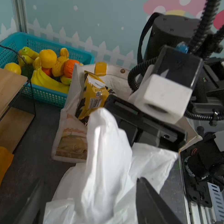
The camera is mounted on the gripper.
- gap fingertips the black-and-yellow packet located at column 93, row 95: 11.2in
